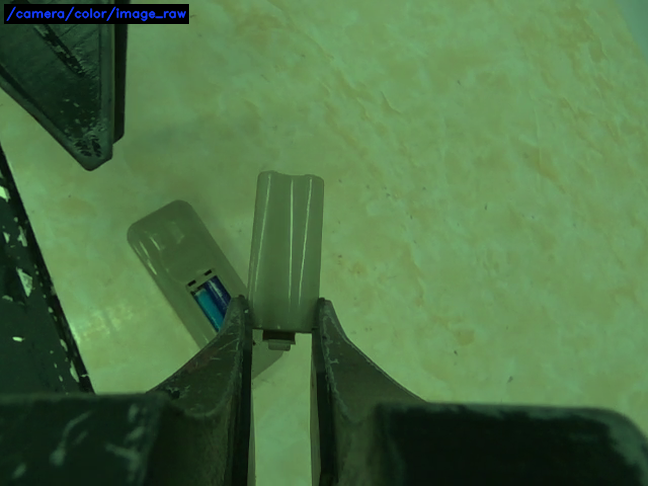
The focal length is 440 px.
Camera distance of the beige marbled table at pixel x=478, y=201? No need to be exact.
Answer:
Roughly 420 mm
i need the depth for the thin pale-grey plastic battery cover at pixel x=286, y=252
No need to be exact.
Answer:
Roughly 146 mm
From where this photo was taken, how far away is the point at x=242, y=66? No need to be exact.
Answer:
Roughly 359 mm
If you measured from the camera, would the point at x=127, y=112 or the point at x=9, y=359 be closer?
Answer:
The point at x=9, y=359
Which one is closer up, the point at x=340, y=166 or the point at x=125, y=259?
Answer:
The point at x=125, y=259
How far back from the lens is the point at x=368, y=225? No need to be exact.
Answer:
Roughly 370 mm
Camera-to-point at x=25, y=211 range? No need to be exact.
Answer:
Roughly 277 mm
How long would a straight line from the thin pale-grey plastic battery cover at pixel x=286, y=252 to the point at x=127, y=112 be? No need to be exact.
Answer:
Roughly 238 mm
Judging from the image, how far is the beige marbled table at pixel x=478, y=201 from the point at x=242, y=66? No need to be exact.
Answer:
Roughly 246 mm
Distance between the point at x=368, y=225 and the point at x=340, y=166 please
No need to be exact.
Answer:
Roughly 55 mm
